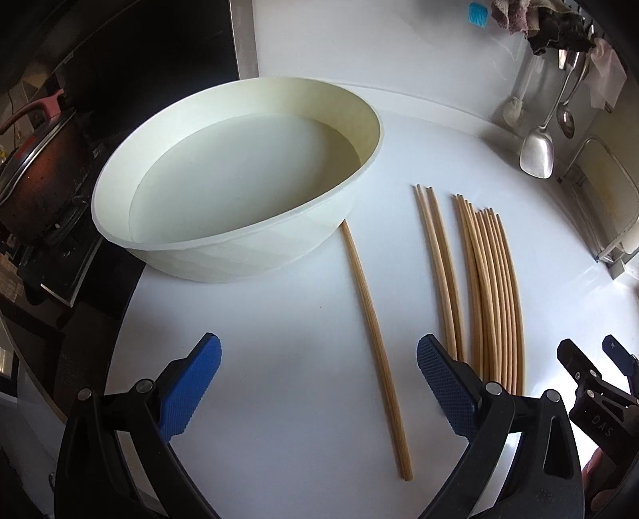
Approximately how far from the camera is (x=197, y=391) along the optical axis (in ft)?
0.259

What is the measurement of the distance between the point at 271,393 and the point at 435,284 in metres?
0.158

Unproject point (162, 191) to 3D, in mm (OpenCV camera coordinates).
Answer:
(-169, -81, 216)

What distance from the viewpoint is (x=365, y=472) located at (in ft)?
0.402

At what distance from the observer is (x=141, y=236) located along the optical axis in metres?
0.185

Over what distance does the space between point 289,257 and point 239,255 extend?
0.045 metres

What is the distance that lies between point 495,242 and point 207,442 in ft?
1.075

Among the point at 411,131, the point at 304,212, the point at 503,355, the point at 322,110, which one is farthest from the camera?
the point at 411,131

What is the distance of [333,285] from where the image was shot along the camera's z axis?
0.193 metres

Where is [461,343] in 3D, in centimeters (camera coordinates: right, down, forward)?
(11.4, 6.2, 16.6)

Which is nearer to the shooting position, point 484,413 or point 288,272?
point 484,413

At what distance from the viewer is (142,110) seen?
307 millimetres

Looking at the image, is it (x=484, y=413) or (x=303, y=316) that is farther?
(x=303, y=316)

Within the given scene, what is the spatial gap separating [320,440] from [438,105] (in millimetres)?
489

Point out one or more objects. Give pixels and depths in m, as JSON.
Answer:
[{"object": "single chopstick", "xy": [376, 343], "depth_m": 0.169}, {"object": "basin", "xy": [240, 247], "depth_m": 0.129}]

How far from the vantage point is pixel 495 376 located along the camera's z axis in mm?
144

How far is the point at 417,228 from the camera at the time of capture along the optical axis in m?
0.225

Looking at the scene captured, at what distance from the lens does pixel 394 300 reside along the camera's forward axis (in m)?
0.188
